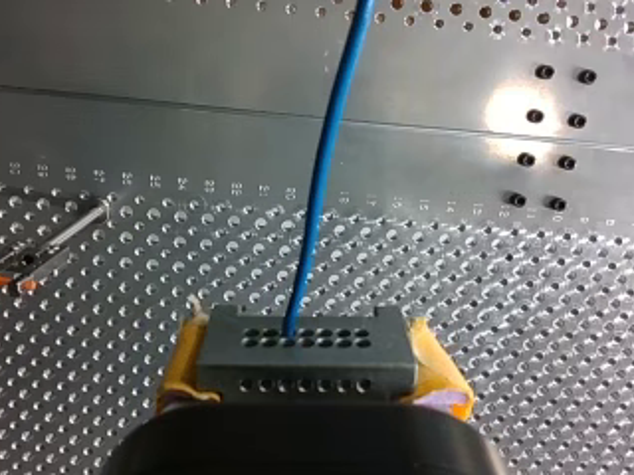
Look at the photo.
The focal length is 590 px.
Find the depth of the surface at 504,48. Roughly 16.5 inches from the viewpoint.
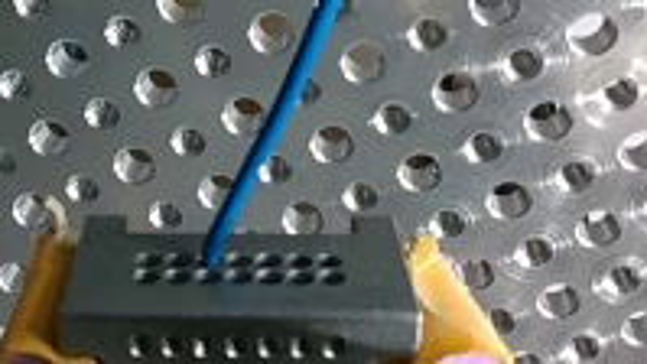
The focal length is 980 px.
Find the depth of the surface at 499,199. Roughly 8.8 inches from the viewpoint.
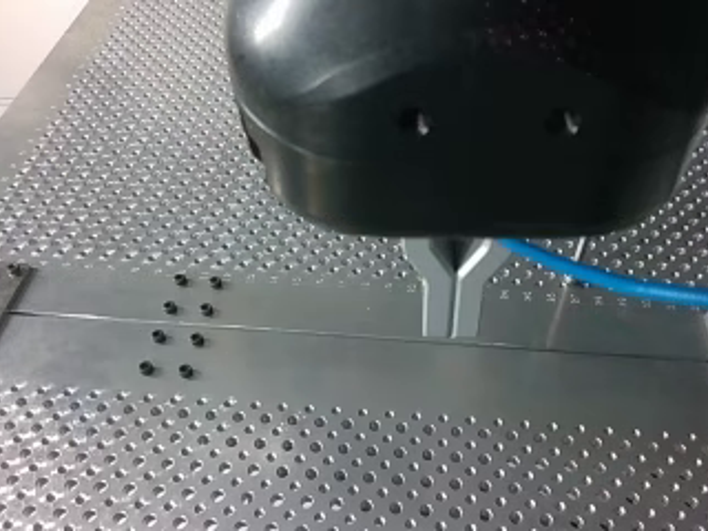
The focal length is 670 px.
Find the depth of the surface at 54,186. Roughly 26.6 inches from the viewpoint.
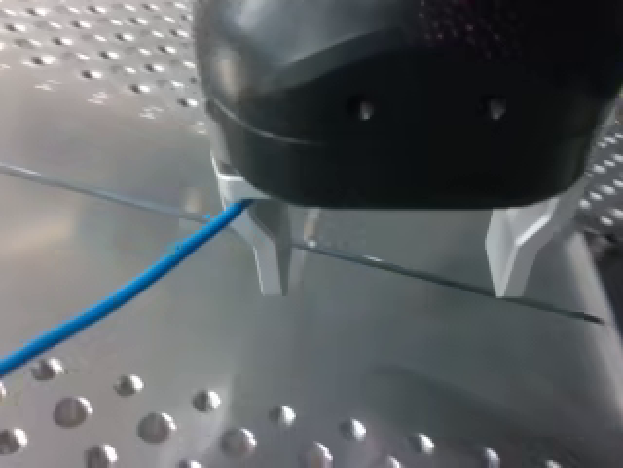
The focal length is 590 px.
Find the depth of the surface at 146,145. Roughly 9.0 inches from the viewpoint.
